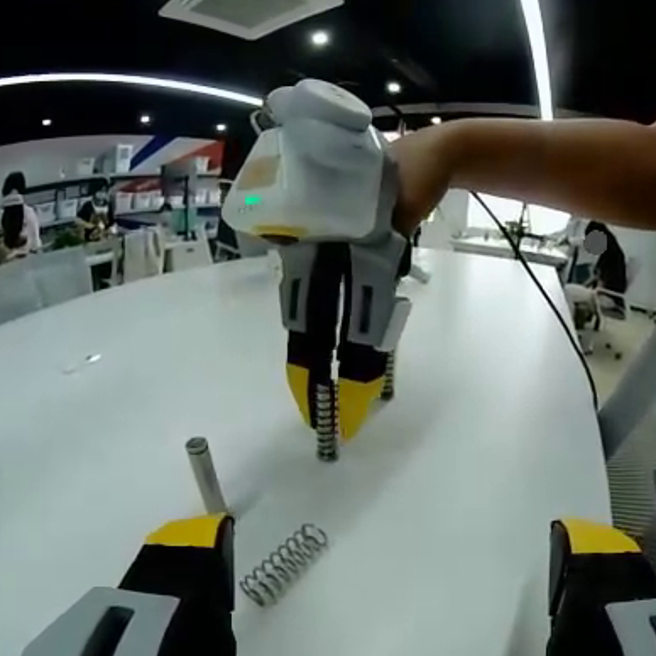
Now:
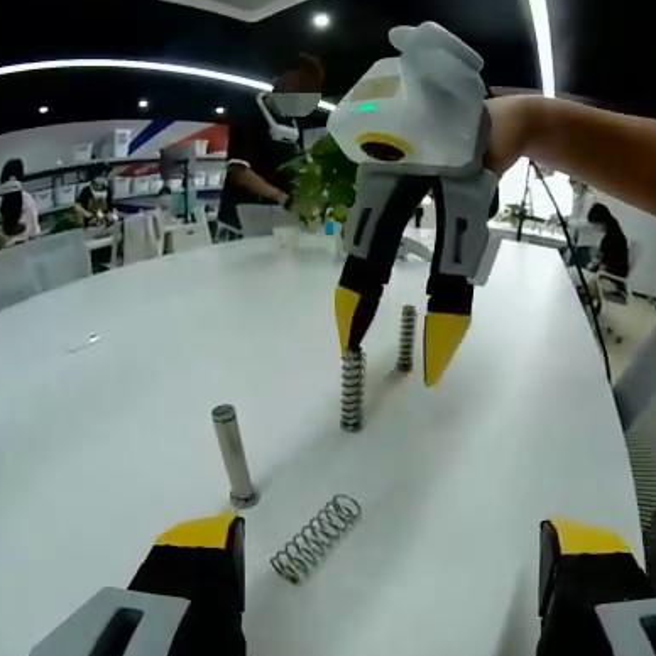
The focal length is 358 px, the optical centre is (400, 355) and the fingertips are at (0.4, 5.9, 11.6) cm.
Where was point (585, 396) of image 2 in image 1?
[573, 420]
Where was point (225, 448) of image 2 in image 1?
[200, 477]
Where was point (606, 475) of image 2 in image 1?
[588, 500]
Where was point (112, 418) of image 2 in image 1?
[104, 439]
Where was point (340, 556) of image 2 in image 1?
[308, 581]
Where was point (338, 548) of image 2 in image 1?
[306, 574]
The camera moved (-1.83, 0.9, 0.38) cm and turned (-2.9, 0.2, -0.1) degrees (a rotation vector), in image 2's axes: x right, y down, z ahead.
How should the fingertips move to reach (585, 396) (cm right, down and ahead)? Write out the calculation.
In image 1: (573, 420)
Lens distortion: too large to triangulate
Estimated depth: about 29.9 cm
Right of the camera: about 17.2 cm
Down from the camera: about 3.8 cm
From the fingertips = (right, down, depth) - fingertips = (17.2, 3.8, 29.9) - (0.4, 5.9, 11.6) = (16.8, -2.1, 18.3) cm
If I closed now, would that point be between the fingertips? no
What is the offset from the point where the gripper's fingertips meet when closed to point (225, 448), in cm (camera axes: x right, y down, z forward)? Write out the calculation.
In image 1: (200, 477)
Lens distortion: too large to triangulate
Estimated depth: about 14.8 cm
Right of the camera: about -8.1 cm
Down from the camera: about 4.3 cm
From the fingertips = (right, down, depth) - fingertips = (-8.1, 4.3, 14.8) - (0.4, 5.9, 11.6) = (-8.5, -1.6, 3.2) cm
If I closed now, would that point be between the fingertips? no
